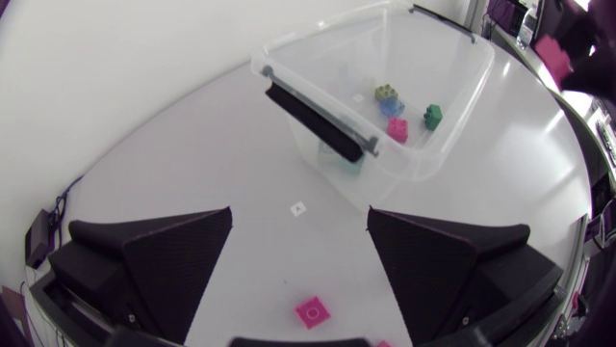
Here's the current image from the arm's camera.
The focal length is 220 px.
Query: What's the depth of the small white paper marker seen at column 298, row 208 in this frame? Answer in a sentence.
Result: The z-distance from the camera to the small white paper marker seen at column 298, row 208 is 28.7 centimeters.
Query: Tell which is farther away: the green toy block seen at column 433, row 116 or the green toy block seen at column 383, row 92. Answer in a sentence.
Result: Of the green toy block seen at column 433, row 116 and the green toy block seen at column 383, row 92, the more distant from the viewpoint is the green toy block seen at column 383, row 92.
